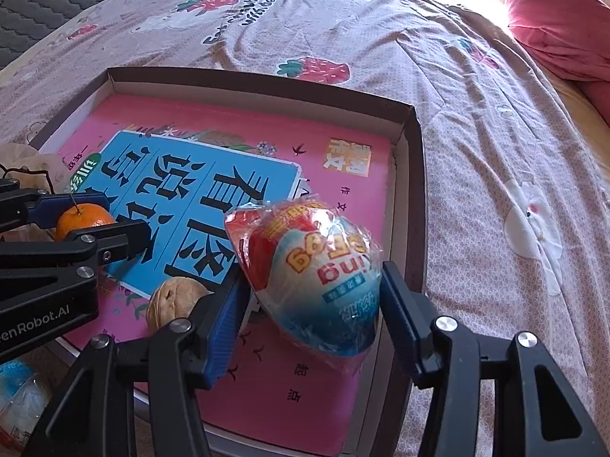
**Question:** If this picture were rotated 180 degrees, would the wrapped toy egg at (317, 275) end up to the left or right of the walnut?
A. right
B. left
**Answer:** B

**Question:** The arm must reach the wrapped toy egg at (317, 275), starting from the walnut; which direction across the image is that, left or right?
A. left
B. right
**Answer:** B

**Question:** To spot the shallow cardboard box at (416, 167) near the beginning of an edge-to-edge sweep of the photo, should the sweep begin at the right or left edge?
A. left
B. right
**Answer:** B

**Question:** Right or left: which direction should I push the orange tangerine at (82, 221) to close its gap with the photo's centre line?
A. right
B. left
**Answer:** A

